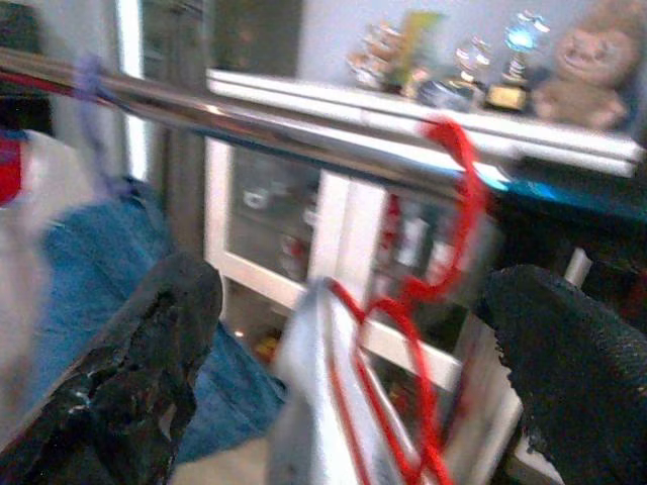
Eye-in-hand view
### What is the depth value of pixel 132,308? No need to be exact.
3 inches

### Tell me: pixel 523,363 or pixel 573,95, which is nearer the camera?
pixel 523,363

### What's the camera's distance to pixel 317,221? No need to be exact.
31 inches

### Checking: how far is pixel 360,125 from my camera right now? No need to be exact.
6 inches

### Camera distance of pixel 551,214? No need to be exact.
5 inches

### How far off is pixel 127,310 from whoever took this picture? No need to be exact.
3 inches

